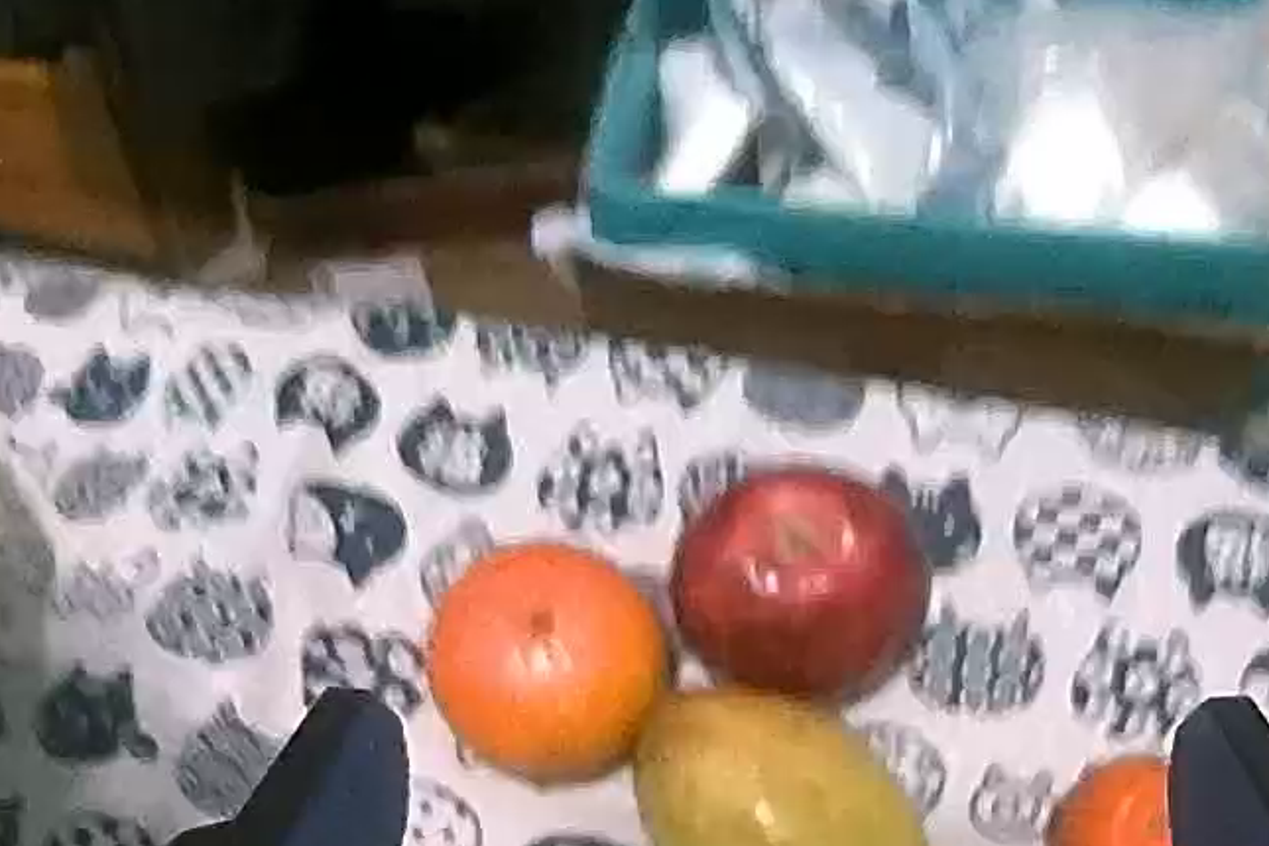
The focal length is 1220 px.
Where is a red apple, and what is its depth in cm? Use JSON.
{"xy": [793, 581], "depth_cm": 31.3}
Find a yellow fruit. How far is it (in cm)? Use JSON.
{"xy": [770, 811], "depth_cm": 27.0}
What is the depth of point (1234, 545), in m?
0.370
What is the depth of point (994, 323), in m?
0.545
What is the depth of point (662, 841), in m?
0.281
